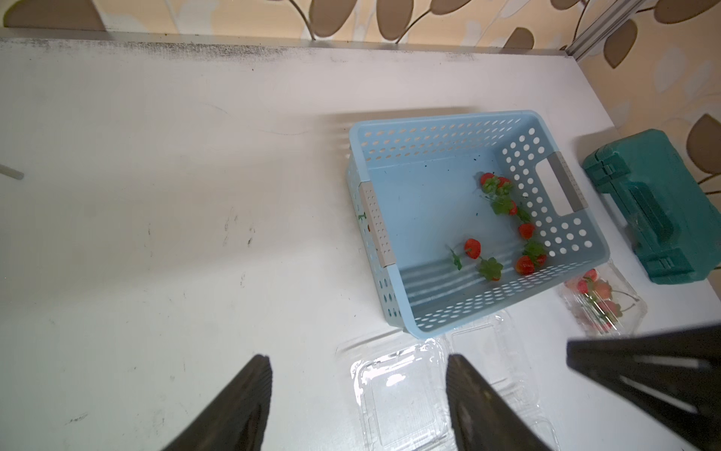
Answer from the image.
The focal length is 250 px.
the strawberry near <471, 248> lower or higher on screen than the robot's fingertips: Higher.
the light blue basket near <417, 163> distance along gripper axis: 31 centimetres.
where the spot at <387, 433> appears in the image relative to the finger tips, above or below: Below.
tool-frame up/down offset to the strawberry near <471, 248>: Down 9 centimetres.
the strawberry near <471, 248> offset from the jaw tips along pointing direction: 23 centimetres.
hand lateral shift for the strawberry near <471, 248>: Right 15 centimetres.
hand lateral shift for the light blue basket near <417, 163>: Right 9 centimetres.
